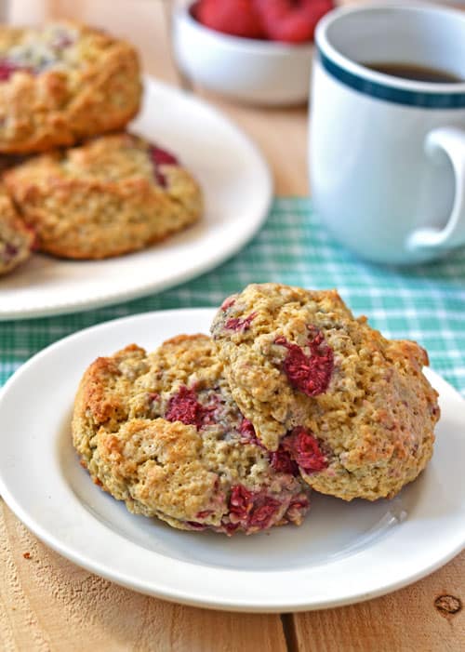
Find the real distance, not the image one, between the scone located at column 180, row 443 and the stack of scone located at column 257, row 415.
0.025m
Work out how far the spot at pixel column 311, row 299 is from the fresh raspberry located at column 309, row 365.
0.033m
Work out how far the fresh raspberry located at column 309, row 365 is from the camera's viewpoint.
0.390m
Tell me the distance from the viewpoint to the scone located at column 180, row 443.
0.396m
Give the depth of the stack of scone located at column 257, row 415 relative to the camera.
0.389m
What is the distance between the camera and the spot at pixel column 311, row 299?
0.416m
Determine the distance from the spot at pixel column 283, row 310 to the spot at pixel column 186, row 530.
0.073m
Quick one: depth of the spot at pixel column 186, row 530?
0.402m
